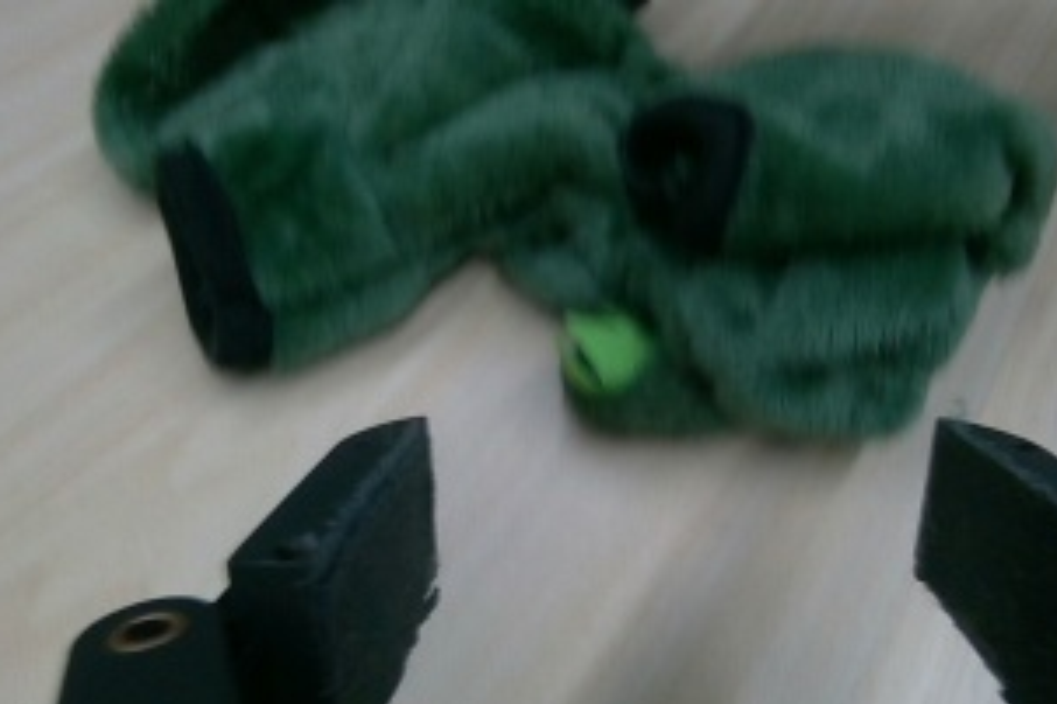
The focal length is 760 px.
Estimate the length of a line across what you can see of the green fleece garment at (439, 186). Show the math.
Real size ~ 22.4 cm
Endpoints: (98, 131), (989, 277)
Size in pixels = sqrt((989 - 98)**2 + (277 - 131)**2) = 903 px
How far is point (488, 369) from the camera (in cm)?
18.5
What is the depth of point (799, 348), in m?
0.155
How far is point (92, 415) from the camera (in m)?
0.176
